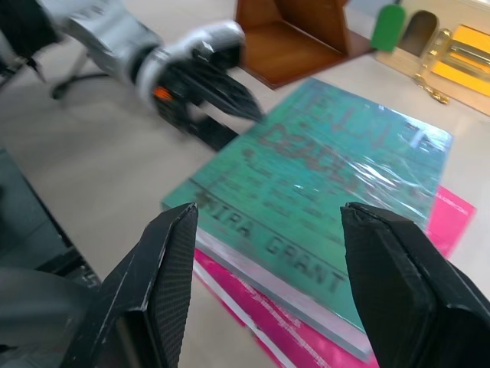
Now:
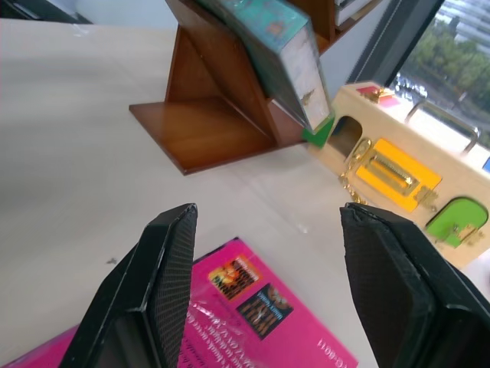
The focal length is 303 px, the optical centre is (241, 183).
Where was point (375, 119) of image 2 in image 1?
[453, 7]
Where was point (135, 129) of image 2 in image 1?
hidden
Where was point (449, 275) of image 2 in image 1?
on the gripper
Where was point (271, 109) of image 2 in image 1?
[345, 14]
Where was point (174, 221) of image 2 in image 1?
on the gripper
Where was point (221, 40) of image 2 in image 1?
out of view
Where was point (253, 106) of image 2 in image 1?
[324, 17]
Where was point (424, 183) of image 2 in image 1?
out of view
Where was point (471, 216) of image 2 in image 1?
out of view
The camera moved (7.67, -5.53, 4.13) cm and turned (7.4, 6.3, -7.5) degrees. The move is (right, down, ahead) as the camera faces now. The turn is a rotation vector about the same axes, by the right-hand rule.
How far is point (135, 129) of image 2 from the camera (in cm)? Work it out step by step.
Same point in image 1: hidden, so can't triangulate
Depth by eye ≈ 39.7 cm
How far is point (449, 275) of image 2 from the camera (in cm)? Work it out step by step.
Same point in image 1: it moves with the camera, so can't triangulate
Depth by eye ≈ 6.1 cm
